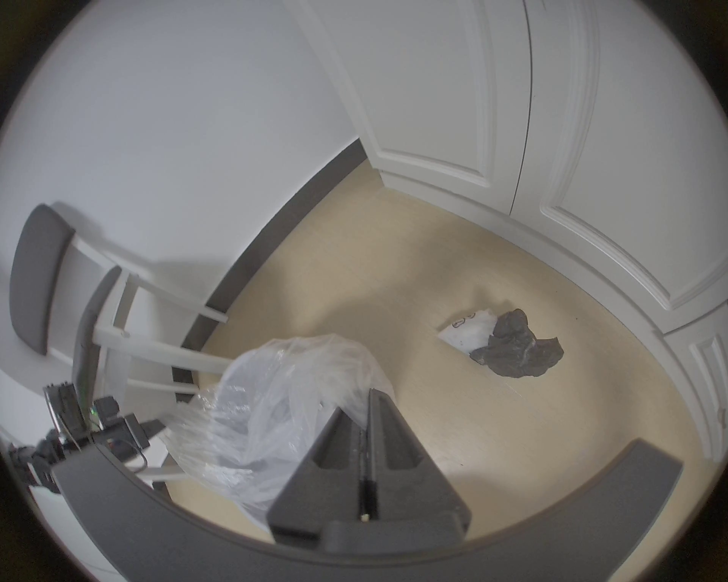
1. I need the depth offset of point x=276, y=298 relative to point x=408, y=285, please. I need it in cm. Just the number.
15.1
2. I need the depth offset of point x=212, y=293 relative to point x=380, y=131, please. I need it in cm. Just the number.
22.8
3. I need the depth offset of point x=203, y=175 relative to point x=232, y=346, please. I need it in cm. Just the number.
-18.5
